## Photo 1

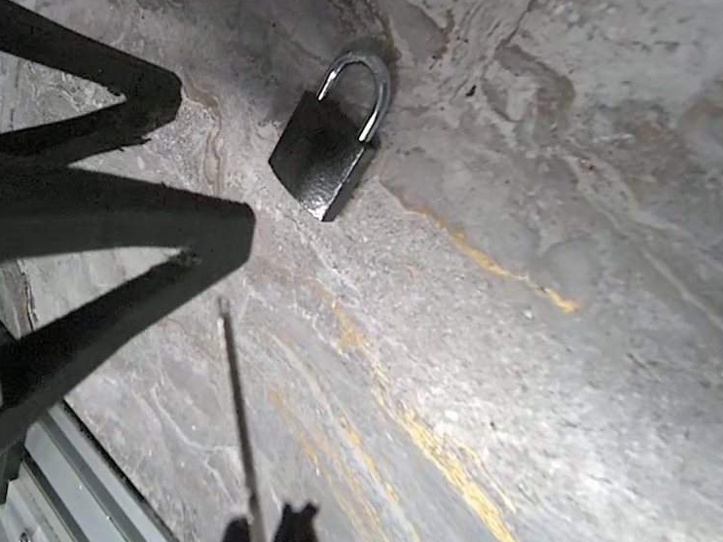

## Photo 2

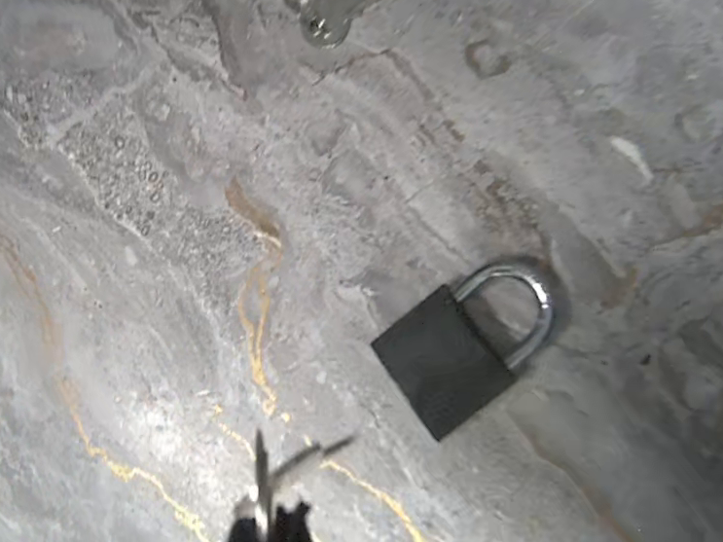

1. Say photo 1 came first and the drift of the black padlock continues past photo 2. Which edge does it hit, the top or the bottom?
The bottom.
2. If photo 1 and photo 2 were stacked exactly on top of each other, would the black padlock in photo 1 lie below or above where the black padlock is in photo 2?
Above.
